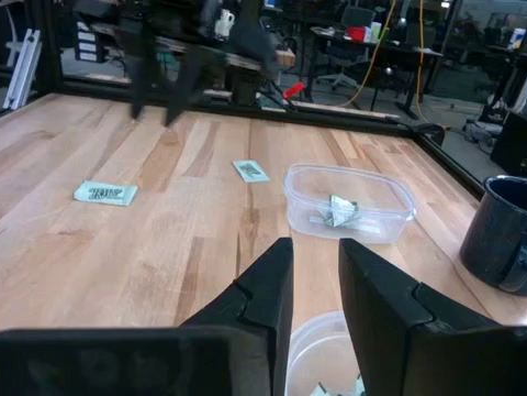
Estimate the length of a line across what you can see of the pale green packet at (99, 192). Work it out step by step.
True size: about 6.2 cm
Endpoints: (77, 190), (134, 196)
Apparent size = sqrt((134 - 77)^2 + (196 - 190)^2) = 57 px
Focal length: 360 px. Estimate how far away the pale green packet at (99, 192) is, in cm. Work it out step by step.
Distance from the camera = focal length * true size / apparent size = 360 * 6.2 / 57 = 39.2 cm
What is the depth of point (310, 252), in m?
0.36
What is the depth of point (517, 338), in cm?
3.9
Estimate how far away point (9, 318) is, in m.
0.24
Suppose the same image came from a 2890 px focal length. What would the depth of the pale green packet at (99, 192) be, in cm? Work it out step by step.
Distance from the camera = focal length * true size / apparent size = 2890 * 6.2 / 57 = 314.4 cm
